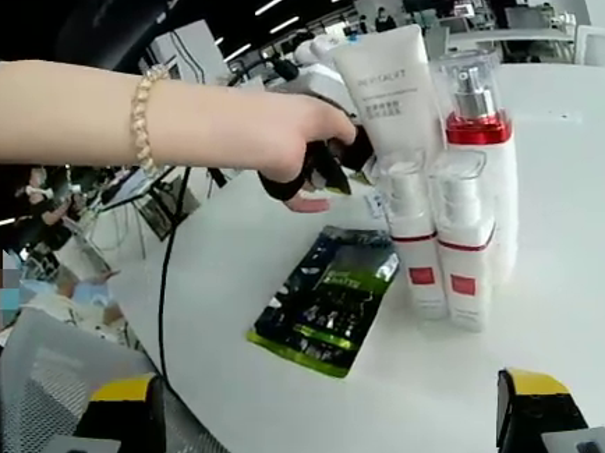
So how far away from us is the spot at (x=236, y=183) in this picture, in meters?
0.693 metres
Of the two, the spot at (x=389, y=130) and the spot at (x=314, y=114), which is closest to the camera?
the spot at (x=389, y=130)
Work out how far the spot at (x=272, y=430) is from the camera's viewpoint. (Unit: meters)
0.176 metres
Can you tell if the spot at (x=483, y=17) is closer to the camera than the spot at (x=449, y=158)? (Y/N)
N
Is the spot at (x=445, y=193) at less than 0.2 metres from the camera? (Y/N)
Y
